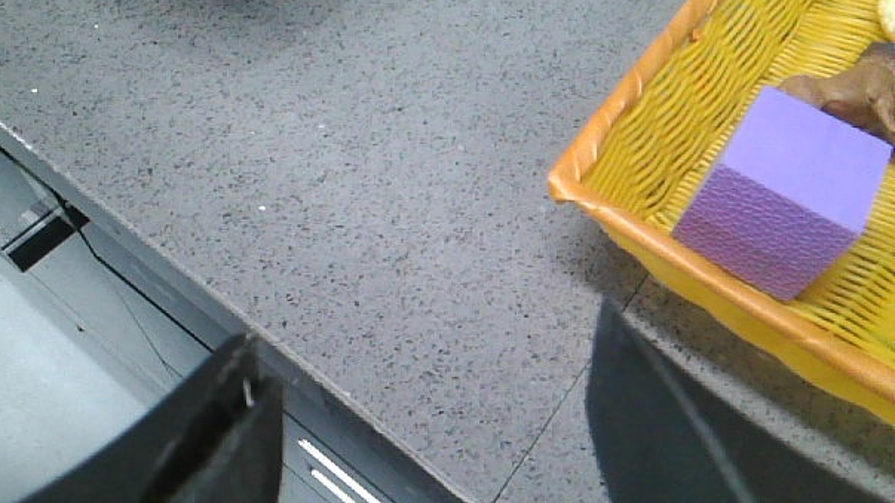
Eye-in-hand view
Is the yellow basket at (784, 9) further left than the gripper is? Write 1 for yes and 0 for no. -> 0
Is the purple sponge block further left than the gripper is? Write 1 for yes and 0 for no. -> 0
Along the gripper's forward direction, how far do the fingertips have left to the yellow basket at (784, 9), in cm? Roughly is fine. -> About 36 cm.
From the fingertips, how far forward (along the gripper axis) is the purple sponge block, in cm? Roughly is fine. -> About 18 cm.
